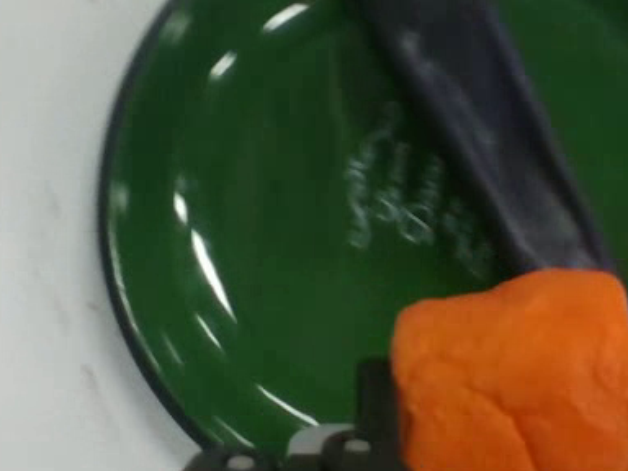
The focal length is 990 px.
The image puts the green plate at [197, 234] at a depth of 363 mm.
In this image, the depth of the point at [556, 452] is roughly 151 mm.
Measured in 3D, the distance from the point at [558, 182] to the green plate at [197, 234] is 131 mm.
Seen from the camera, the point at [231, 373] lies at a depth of 349 mm.
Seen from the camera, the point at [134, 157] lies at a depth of 353 mm.
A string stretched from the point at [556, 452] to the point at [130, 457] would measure 247 mm.
